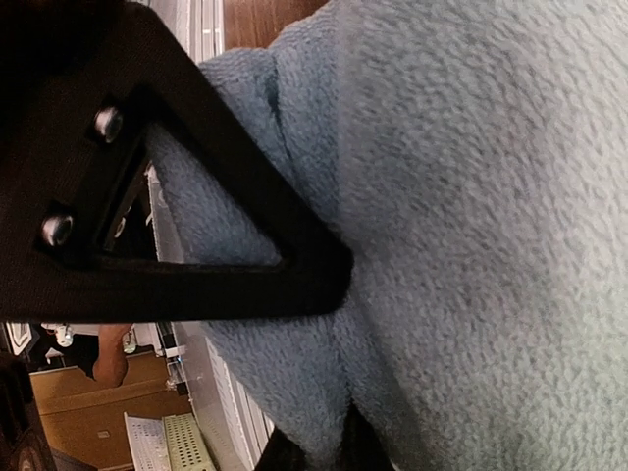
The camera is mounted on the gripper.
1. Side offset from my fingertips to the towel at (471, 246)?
From here, 2.3 cm to the right.
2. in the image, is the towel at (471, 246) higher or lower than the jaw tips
In the image, the towel at (471, 246) appears higher than the jaw tips.
